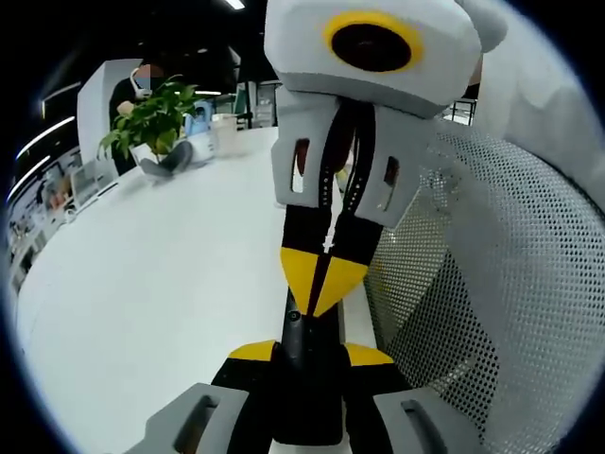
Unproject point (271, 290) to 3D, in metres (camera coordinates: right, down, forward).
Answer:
(-0.036, 0.038, 0.164)

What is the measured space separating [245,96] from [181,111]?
123.5cm

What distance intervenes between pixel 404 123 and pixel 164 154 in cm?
66.6

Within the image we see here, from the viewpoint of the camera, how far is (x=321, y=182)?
8.8 centimetres

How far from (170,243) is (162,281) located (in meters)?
0.068

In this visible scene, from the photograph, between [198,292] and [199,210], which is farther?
[199,210]

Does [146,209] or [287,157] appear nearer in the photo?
[287,157]

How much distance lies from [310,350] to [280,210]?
0.678ft

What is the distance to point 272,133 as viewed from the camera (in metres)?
0.949

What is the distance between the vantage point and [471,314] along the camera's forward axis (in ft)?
0.420

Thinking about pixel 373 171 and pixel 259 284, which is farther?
pixel 259 284

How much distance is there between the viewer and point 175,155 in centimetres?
44.9

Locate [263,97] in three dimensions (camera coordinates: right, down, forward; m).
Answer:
(-1.462, -4.262, 4.493)

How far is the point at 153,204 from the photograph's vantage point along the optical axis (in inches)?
12.05

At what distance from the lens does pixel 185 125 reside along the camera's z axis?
427mm

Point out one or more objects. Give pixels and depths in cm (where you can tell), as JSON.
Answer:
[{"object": "white table", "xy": [162, 284], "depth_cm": 15.9}, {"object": "potted plant", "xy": [151, 118]}]

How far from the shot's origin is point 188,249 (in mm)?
203

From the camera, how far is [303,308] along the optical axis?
0.360 ft
